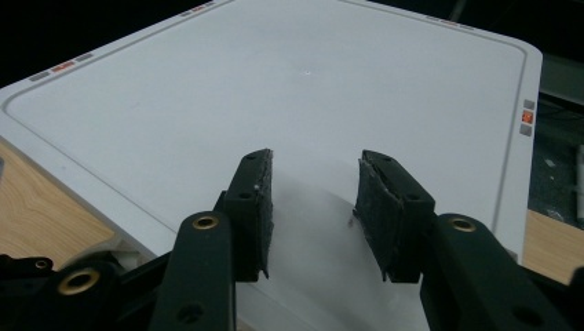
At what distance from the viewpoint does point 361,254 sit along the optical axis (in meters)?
0.108

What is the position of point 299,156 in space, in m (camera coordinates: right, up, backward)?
(0.004, 0.004, -0.140)

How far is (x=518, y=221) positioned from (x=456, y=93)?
0.091 metres

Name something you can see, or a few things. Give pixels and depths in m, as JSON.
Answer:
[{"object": "white top plate", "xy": [276, 83], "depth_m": 0.179}]

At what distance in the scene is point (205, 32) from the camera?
0.710 ft

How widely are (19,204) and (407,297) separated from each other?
0.377m

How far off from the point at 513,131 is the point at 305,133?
0.348ft

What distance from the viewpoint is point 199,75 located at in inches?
7.08

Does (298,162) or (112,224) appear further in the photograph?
(298,162)

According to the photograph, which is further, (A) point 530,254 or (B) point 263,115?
(A) point 530,254

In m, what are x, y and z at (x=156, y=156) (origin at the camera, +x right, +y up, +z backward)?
(-0.061, 0.004, -0.134)

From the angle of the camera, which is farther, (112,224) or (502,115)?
(502,115)

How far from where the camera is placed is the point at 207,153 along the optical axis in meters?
0.137

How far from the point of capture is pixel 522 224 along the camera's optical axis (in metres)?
0.113

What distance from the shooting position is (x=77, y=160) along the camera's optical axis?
0.128 meters

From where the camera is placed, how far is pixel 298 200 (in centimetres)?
12.2

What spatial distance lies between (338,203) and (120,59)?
16.1 centimetres

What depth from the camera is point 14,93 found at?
6.06 inches
